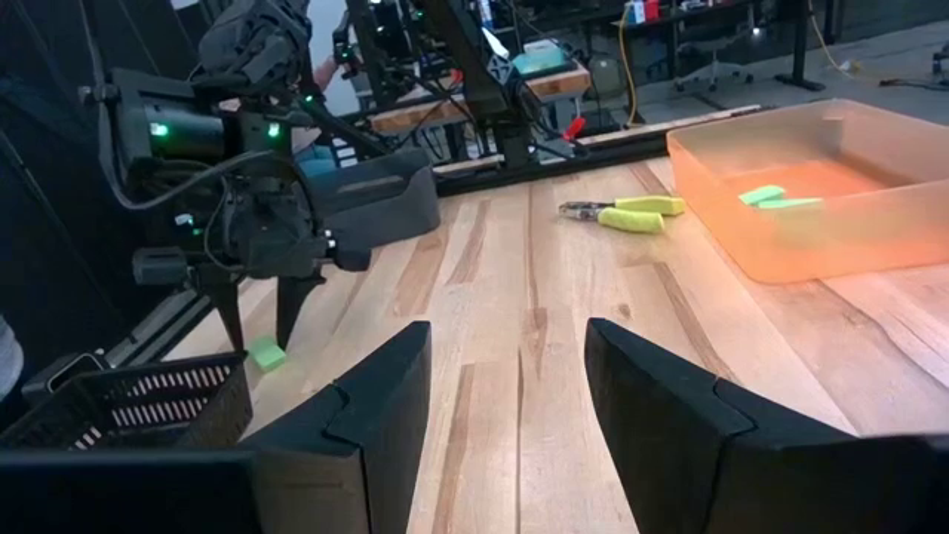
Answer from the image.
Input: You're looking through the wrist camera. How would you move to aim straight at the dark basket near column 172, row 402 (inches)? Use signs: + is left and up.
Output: [9.5, -6.7]
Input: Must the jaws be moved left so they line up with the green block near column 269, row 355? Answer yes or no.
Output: Yes.
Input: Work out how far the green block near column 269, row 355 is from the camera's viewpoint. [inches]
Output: 16.8
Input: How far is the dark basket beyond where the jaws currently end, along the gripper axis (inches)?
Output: 8.3
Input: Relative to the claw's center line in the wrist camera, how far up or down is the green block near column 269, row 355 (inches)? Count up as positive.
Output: -6.6
